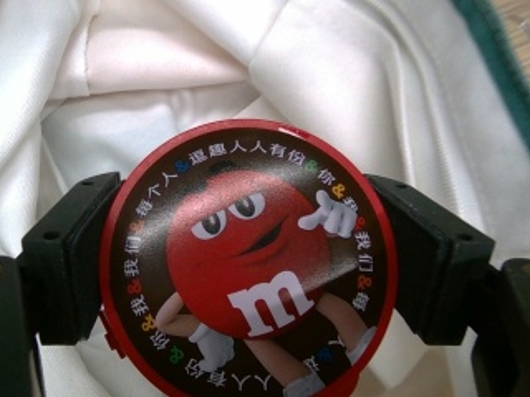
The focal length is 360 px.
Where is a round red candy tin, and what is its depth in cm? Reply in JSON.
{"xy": [249, 267], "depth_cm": 8.1}
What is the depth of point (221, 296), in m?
0.08
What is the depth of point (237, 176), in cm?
8.4
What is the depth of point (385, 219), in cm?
8.3
